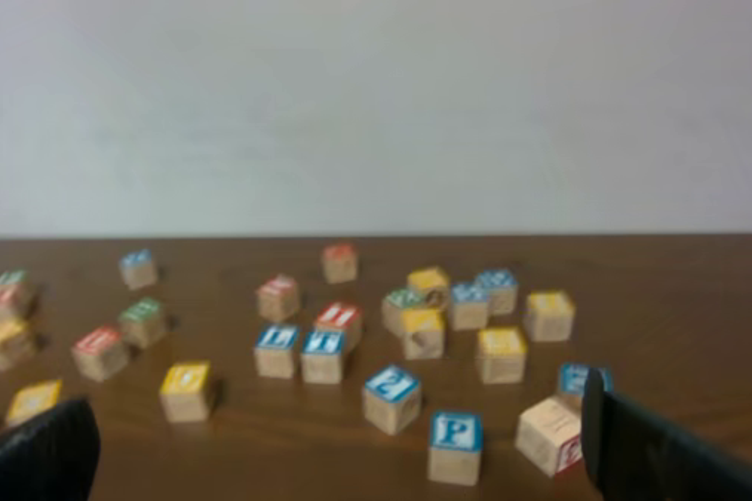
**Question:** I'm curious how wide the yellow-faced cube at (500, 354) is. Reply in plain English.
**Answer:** About 3.4 centimeters across.

